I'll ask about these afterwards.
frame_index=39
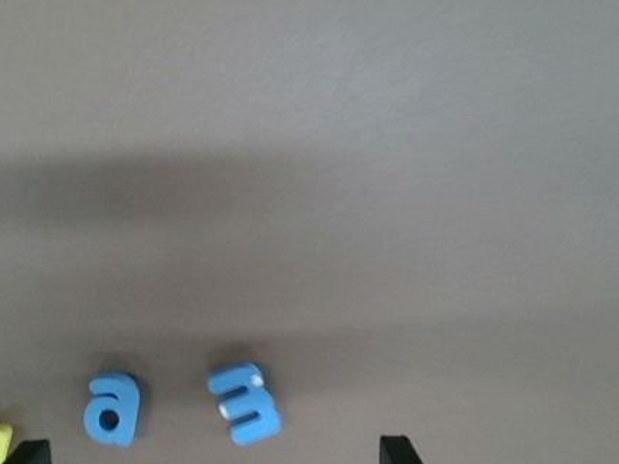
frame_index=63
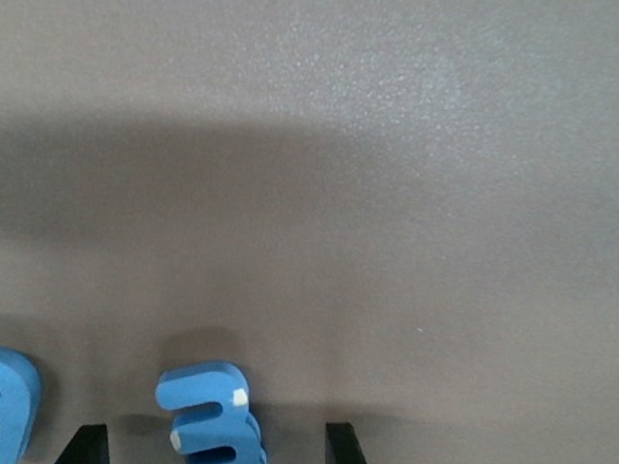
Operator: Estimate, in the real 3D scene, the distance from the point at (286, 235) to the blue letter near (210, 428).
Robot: 0.056 meters
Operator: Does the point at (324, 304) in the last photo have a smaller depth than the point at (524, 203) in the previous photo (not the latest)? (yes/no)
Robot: Yes
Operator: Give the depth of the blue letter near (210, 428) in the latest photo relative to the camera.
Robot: 0.146 meters
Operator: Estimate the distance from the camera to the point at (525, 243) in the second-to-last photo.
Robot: 0.259 meters
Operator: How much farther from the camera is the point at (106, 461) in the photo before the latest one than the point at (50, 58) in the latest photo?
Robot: 0.126 meters
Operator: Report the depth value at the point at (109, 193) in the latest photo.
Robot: 0.140 meters
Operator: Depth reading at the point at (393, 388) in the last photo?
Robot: 0.156 meters
